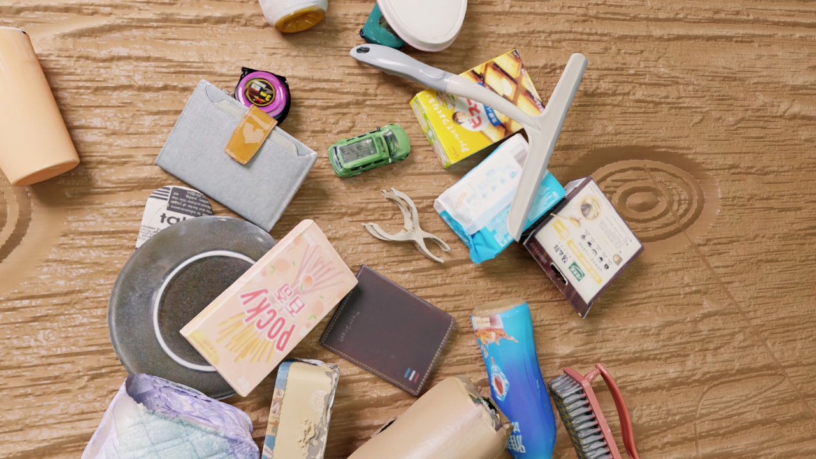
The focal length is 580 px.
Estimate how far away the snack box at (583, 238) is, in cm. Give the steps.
Endpoints: (590, 176), (581, 317)
Real size ~ 16.4 cm
Size in the image = sqrt((590 - 581)**2 + (317 - 176)**2) = 141 px
Depth = focal length * real size / size in the image = 580 * 16.4 / 141 = 67.5 cm
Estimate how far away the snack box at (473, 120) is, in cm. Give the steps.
Endpoints: (423, 132), (531, 78)
Real size ~ 13.8 cm
Size in the image = sqrt((531 - 423)**2 + (132 - 78)**2) = 121 px
Depth = focal length * real size / size in the image = 580 * 13.8 / 121 = 66.1 cm
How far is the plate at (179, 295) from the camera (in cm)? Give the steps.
Endpoints: (213, 215), (169, 380)
Real size ~ 16.1 cm
Size in the image = sqrt((213 - 169)**2 + (380 - 215)**2) = 171 px
Depth = focal length * real size / size in the image = 580 * 16.1 / 171 = 54.6 cm
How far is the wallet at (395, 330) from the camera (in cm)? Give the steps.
Endpoints: (338, 304), (437, 359)
Real size ~ 12.1 cm
Size in the image = sqrt((437 - 338)**2 + (359 - 304)**2) = 113 px
Depth = focal length * real size / size in the image = 580 * 12.1 / 113 = 62.1 cm
